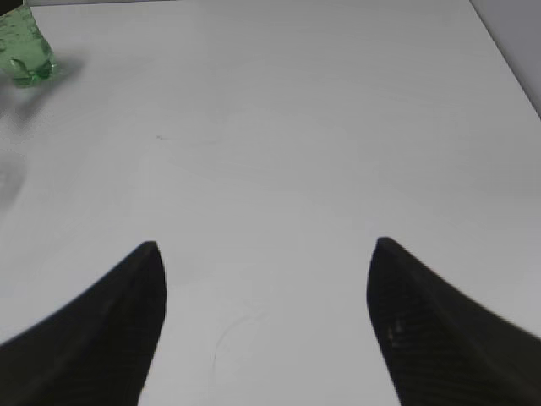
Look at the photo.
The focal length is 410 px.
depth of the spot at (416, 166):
346 millimeters
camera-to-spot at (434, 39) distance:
475 millimeters
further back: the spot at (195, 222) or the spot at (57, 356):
the spot at (195, 222)
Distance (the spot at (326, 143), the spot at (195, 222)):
136 millimeters
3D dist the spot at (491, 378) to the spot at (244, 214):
261 millimeters
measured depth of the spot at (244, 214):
318 millimeters
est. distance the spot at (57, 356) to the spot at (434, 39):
503 millimeters
